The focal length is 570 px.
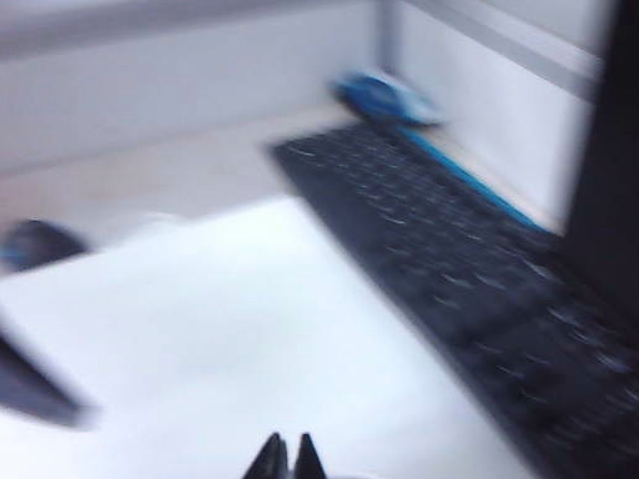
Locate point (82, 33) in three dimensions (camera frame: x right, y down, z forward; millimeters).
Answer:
(-245, -214, 596)

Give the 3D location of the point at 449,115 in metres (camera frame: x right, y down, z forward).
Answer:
(0.156, -0.149, 0.671)

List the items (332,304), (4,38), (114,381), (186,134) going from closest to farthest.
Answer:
(114,381)
(332,304)
(4,38)
(186,134)

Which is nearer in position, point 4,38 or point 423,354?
point 423,354

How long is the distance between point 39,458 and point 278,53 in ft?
1.691

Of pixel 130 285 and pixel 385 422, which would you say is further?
pixel 130 285

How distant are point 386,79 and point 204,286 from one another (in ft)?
1.423

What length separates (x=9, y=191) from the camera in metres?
0.618

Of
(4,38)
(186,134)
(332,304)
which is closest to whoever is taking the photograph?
(332,304)

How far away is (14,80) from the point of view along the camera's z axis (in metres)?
0.595

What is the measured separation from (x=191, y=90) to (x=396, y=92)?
252 mm

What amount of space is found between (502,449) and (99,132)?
54.6 centimetres

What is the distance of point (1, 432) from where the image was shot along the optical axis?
347 mm

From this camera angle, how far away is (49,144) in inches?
25.33

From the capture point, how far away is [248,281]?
435mm

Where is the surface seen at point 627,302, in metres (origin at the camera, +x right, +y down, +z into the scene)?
(0.184, 0.038, 0.335)

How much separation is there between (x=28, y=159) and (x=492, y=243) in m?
0.513

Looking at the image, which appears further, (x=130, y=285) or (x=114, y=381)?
(x=130, y=285)

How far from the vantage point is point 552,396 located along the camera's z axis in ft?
1.026

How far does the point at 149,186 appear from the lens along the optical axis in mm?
616

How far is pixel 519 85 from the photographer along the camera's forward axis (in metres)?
0.543

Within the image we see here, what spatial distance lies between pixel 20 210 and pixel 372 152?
1.188 feet

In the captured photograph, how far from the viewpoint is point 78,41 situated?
59.8cm
